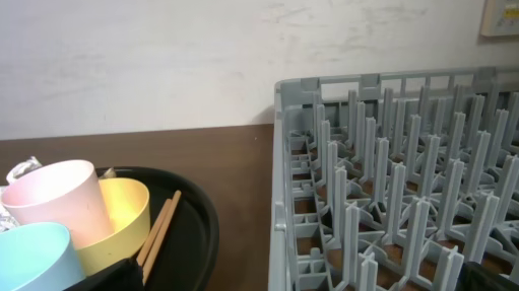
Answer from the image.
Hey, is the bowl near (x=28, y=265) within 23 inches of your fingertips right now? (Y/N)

Y.

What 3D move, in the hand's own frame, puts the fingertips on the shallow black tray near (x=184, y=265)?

4.4 inches left, then 6.3 inches down, then 6.9 inches forward.

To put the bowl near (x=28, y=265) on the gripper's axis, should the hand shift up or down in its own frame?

Down.

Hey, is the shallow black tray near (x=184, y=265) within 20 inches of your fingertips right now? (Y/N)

Y.

